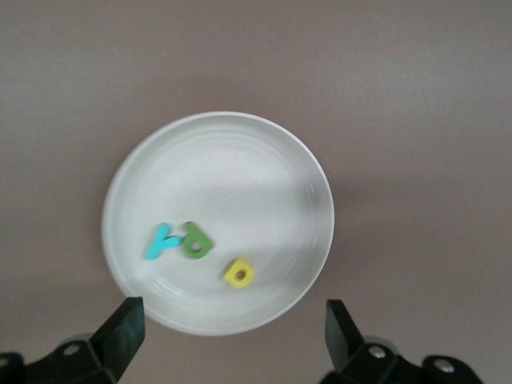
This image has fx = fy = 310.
1. How wide does the beige plate located at (225, 177) measure, in centimeters? Round it.
about 20 cm
2. If I drew a straight line from the yellow letter located at (238, 273) to the green letter located at (196, 241), how long would it be, in centimeters? Round it.
about 5 cm
3. How far does the camera sit from the yellow letter located at (238, 273), in centimeters? Round it.
about 30 cm
